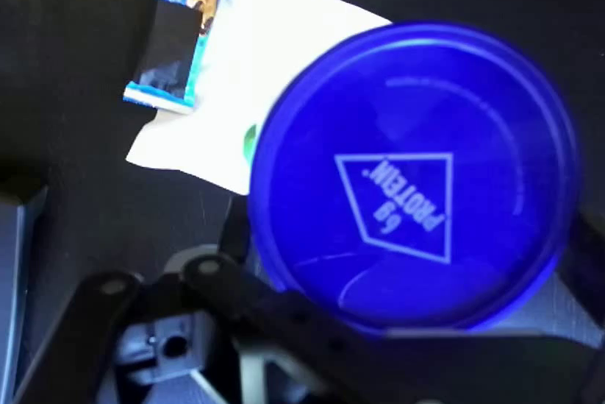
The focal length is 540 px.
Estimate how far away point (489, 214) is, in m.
0.15
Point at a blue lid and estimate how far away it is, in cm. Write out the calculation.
Location: (414, 176)
Endpoints: (251, 176), (578, 176)
Size in pixels = 578 - 251 = 327 px
Real size ≈ 8.8 cm
Depth = focal length × real size / size in pixels = 540 × 8.8 / 327 = 14.5 cm
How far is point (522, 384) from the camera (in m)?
0.09
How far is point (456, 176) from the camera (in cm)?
15.1
